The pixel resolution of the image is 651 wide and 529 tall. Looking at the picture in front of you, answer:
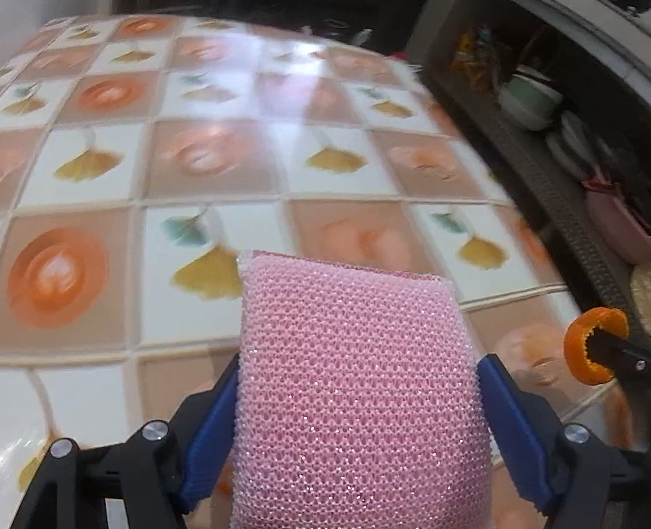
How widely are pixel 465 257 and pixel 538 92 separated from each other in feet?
2.39

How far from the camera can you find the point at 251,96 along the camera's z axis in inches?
11.84

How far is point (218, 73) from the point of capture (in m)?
0.32

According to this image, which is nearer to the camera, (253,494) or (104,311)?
(253,494)

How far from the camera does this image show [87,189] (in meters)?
0.19

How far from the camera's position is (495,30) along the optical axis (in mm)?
821

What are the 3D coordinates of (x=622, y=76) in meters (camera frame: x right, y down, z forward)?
(0.512, -0.343, 0.393)

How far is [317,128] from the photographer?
0.29 metres

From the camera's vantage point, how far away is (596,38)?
41.2 centimetres

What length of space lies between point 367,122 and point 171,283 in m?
0.24

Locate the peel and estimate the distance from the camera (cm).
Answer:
(577, 347), 15.0 cm

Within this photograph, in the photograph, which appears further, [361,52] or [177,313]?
[361,52]

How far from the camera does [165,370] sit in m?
0.15

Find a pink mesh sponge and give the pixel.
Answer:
(358, 415)

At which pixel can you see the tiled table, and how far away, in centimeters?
(130, 160), 21.7 centimeters

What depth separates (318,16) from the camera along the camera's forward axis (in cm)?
108.1

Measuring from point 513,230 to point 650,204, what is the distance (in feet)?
1.94

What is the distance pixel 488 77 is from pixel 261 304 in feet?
3.31

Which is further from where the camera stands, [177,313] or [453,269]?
[453,269]

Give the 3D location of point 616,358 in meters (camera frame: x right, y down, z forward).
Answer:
(0.153, 0.050, 0.137)
